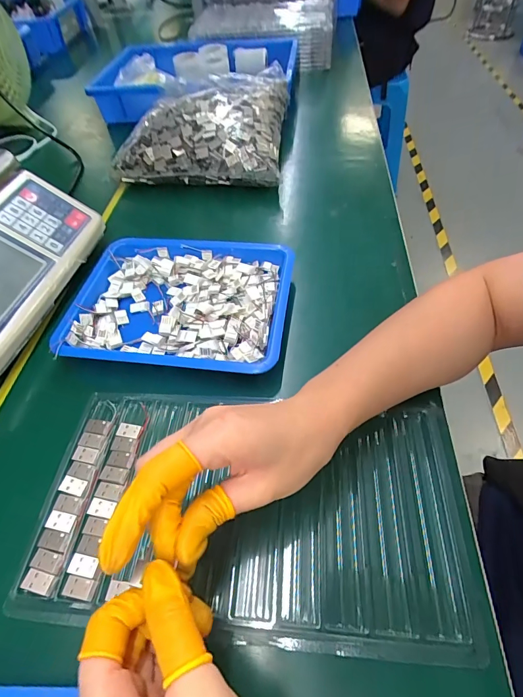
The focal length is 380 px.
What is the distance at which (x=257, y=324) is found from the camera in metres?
0.362

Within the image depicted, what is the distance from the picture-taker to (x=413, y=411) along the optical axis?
30.4 cm

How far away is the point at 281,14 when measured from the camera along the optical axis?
2.403 feet

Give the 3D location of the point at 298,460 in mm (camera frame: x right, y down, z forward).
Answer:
(21, 64, 215)

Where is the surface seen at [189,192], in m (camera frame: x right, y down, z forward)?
(-0.106, -0.228, 0.554)

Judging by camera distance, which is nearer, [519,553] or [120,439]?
[120,439]

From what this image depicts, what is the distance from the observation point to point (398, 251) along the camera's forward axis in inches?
16.97

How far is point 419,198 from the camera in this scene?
1.837 m

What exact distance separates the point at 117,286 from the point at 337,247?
25.3 centimetres

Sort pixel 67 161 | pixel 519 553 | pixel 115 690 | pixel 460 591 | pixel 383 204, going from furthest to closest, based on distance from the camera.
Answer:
pixel 67 161
pixel 383 204
pixel 519 553
pixel 460 591
pixel 115 690

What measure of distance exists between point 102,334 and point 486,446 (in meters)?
1.117

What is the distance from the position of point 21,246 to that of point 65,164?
51.6 cm

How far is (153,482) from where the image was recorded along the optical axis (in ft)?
0.568

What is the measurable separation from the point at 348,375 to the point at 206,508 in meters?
0.127

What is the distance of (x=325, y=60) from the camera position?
2.593ft

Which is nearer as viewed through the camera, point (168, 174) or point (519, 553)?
point (519, 553)

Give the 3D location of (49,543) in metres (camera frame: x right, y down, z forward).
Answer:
(-0.146, 0.134, 0.260)

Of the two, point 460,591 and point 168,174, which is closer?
point 460,591

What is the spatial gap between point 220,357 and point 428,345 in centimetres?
17.7

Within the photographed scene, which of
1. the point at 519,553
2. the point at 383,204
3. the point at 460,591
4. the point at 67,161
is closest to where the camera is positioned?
the point at 460,591

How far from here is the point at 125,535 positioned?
167 mm

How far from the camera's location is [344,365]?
0.271 m

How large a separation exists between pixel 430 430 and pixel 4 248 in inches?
16.96
